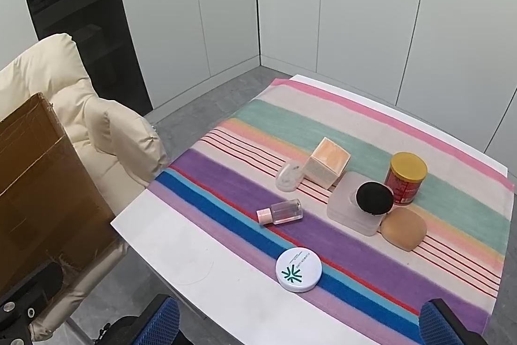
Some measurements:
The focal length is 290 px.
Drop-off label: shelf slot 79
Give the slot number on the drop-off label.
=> Slot 79.
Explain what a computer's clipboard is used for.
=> It temporarily holds copied or cut data so that it can be pasted elsewhere.
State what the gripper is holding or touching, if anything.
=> The gripper isn't holding or touching anything.
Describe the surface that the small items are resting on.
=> They are on a white table covered with a colorful striped cloth.
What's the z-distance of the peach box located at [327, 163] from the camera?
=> 40.4 centimetres
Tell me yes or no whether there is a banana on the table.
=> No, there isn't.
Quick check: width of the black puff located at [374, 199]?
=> 5.3 centimetres
